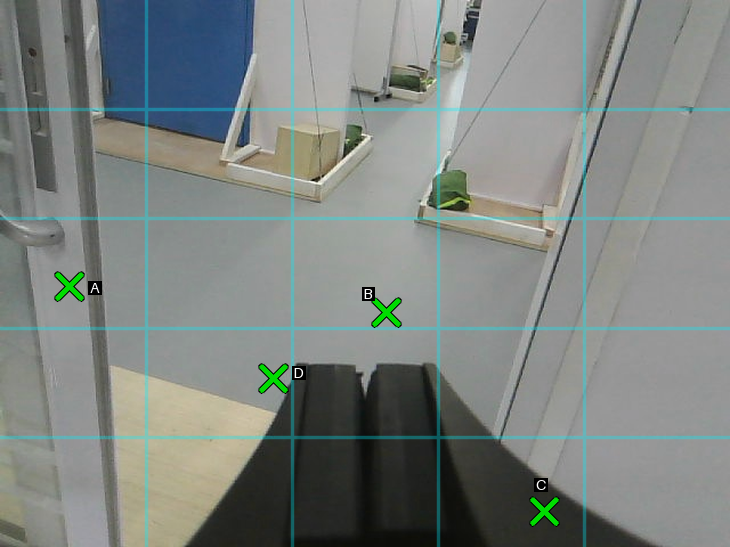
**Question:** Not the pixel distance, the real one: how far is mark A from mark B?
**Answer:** It's about 1451 mm.

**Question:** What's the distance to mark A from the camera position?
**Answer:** Around 685 mm.

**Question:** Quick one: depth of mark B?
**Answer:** Looks like 2059 mm.

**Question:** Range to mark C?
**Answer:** Depth: 70 mm.

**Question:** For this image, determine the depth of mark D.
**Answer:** Roughly 1648 mm from the viewpoint.

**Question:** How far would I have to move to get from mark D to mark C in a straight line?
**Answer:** They're about 1637 mm apart.

